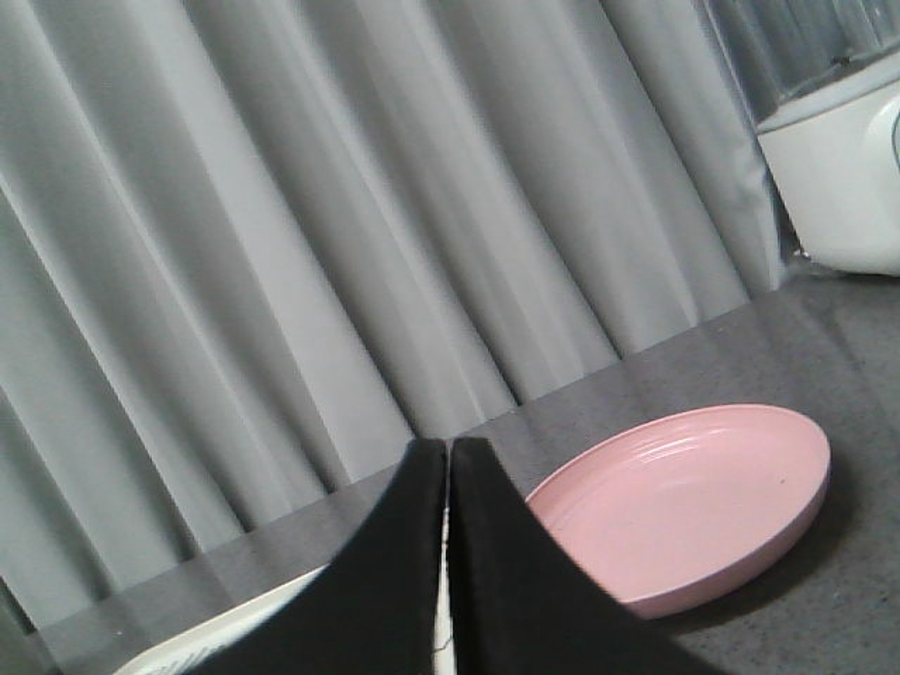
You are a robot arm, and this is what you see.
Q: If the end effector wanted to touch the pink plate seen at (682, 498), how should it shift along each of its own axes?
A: 146 mm right; 189 mm down; 259 mm forward
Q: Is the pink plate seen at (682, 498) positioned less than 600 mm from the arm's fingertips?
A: yes
